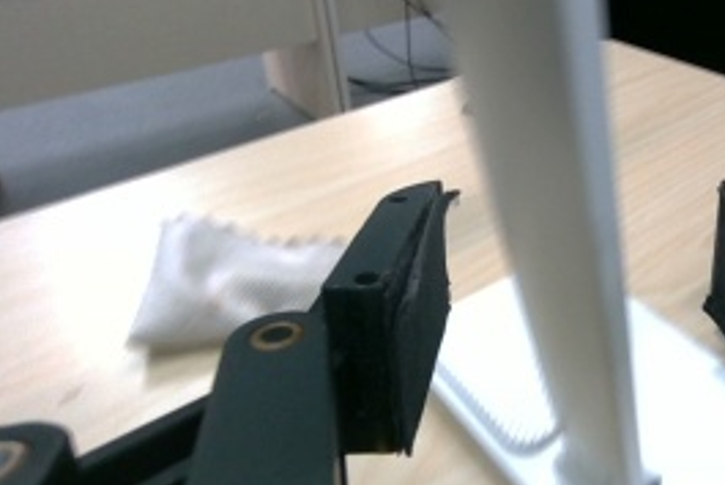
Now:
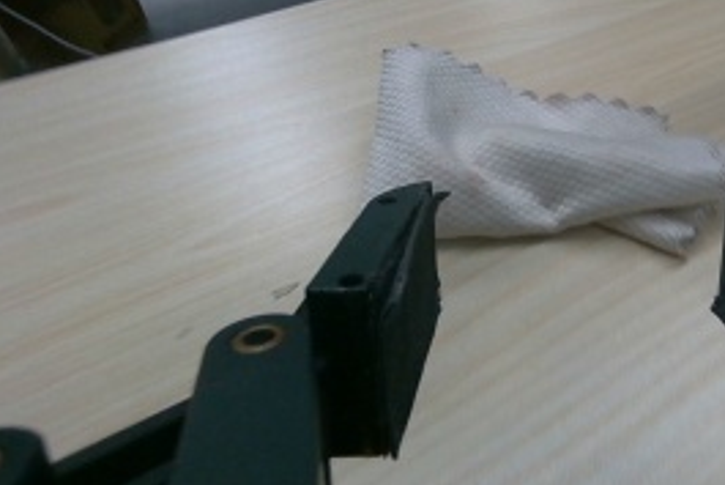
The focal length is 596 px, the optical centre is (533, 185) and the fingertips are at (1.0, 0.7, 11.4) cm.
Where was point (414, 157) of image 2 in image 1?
[168, 297]
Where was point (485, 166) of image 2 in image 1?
[226, 294]
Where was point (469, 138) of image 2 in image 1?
[215, 278]
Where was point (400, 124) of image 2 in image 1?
[163, 275]
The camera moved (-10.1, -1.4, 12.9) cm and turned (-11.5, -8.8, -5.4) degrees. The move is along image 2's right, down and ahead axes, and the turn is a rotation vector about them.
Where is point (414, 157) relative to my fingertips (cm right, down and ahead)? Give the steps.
In image 1: (168, 297)
Lens distortion: small
Without the rotation = (168, 297) rotated by (11.5, 8.8, 5.4) degrees = (285, 145)
Parallax in x = 285 − 414 = -129 px
Pixels from centre = 285 − 533 = -248 px
Depth = (focal length × move right − pixels from centre × move ahead) / parallax = (596 × (-10.1) − (-248) × 12.9) / (-129) = (-6019.6 − (-3199.2)) / (-129) = -2820.4 / (-129) = 21.9 cm
Right of the camera = (x − centre x) × depth / focal length = (414 − 533) × 21.9 / 596 = -4.4 cm
Down from the camera = (y − centre y) × depth / focal length = (157 − 185) × 21.9 / 596 = -1.0 cm
Offset = (right, down, depth) − fingertips = (-4.4, -1.0, 21.9) − (1.0, 0.7, 11.4) = (-5.4, -1.7, 10.5) cm
Would closing now pinch that exact spot? no
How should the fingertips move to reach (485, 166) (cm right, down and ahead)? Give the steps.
In image 1: (226, 294)
Lens distortion: small
Without the rotation = (226, 294) rotated by (11.5, 8.8, 5.4) degrees = (334, 147)
Parallax in x = 334 − 485 = -151 px
Pixels from centre = 334 − 533 = -199 px
Depth = (focal length × move right − pixels from centre × move ahead) / parallax = (596 × (-10.1) − (-199) × 12.9) / (-151) = (-6019.6 − (-2567.1)) / (-151) = -3452.5 / (-151) = 22.9 cm
Right of the camera = (x − centre x) × depth / focal length = (485 − 533) × 22.9 / 596 = -1.8 cm
Down from the camera = (y − centre y) × depth / focal length = (166 − 185) × 22.9 / 596 = -0.7 cm
Offset = (right, down, depth) − fingertips = (-1.8, -0.7, 22.9) − (1.0, 0.7, 11.4) = (-2.8, -1.4, 11.5) cm
Would closing now pinch that exact spot? no
